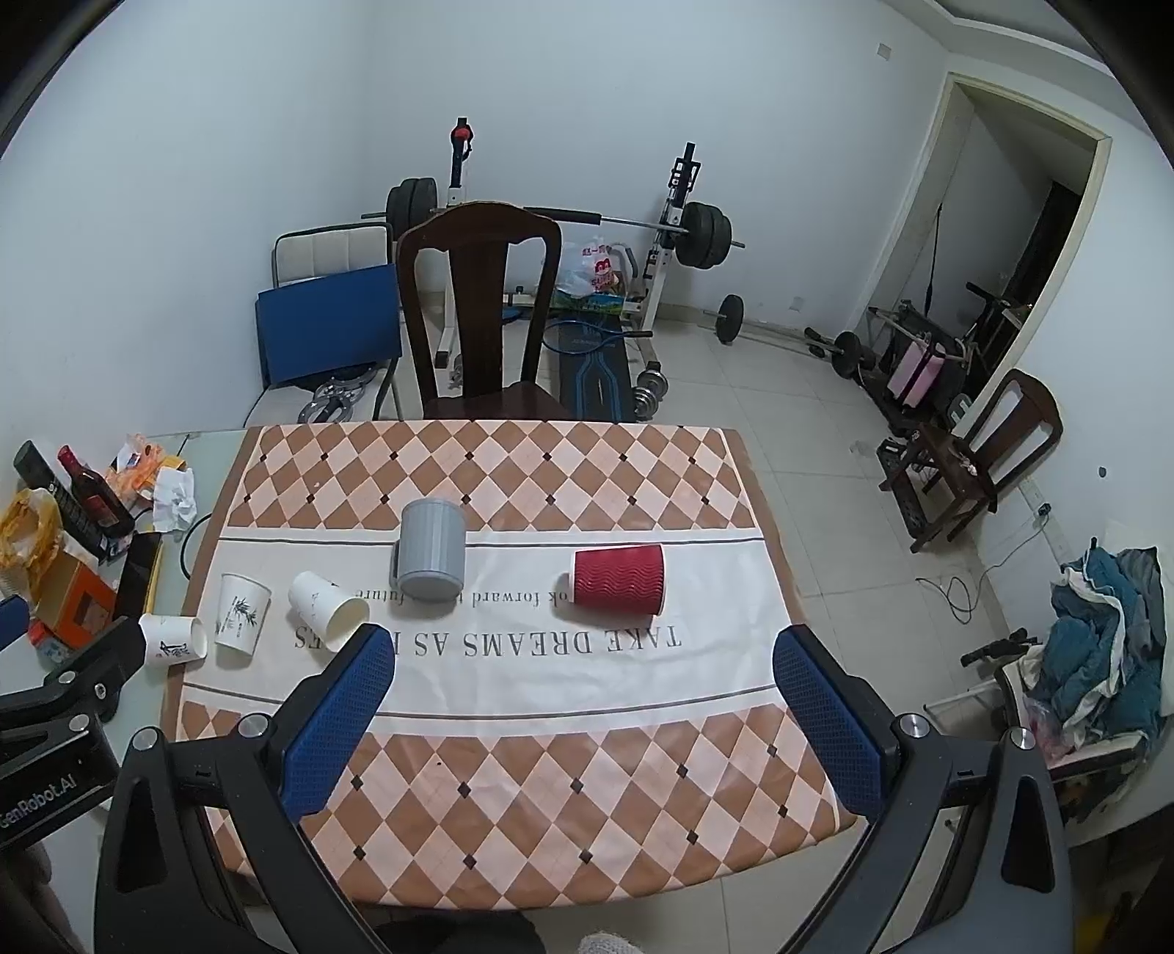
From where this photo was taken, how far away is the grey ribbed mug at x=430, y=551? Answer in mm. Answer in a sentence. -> The distance from the camera to the grey ribbed mug at x=430, y=551 is 477 mm.
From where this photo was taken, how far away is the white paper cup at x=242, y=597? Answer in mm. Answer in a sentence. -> The distance from the camera to the white paper cup at x=242, y=597 is 411 mm.
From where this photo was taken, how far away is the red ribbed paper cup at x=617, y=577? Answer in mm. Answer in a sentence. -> The distance from the camera to the red ribbed paper cup at x=617, y=577 is 503 mm.
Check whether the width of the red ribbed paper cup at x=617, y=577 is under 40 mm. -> nope
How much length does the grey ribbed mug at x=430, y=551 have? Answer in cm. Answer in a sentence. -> At its longest, the grey ribbed mug at x=430, y=551 measures roughly 12.0 cm.
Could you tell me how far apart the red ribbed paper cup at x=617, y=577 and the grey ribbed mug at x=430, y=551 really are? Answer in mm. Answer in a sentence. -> As the crow flies, the red ribbed paper cup at x=617, y=577 to the grey ribbed mug at x=430, y=551 is 211 mm.
